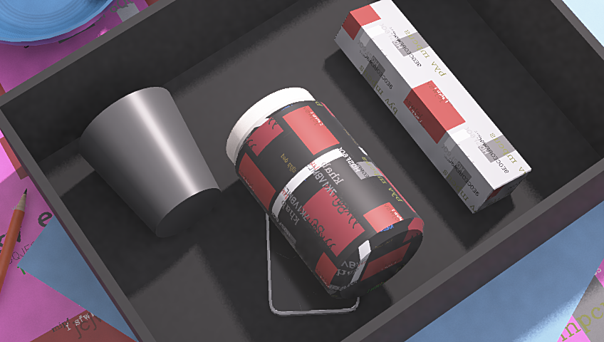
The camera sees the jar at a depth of 88 cm.
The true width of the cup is 7 cm.
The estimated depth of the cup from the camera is 92 cm.
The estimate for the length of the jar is 17 cm.
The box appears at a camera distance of 96 cm.
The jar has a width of 9 cm.
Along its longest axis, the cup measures 11 cm.
